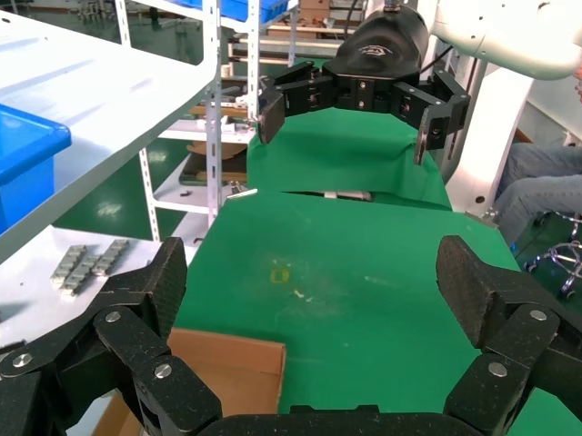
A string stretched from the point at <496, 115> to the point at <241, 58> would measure 134 cm.
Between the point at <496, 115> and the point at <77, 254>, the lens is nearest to the point at <77, 254>.
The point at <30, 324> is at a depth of 71 cm.
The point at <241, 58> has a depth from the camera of 220 cm.
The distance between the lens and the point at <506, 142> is 182 cm.
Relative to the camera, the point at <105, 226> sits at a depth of 214 cm.
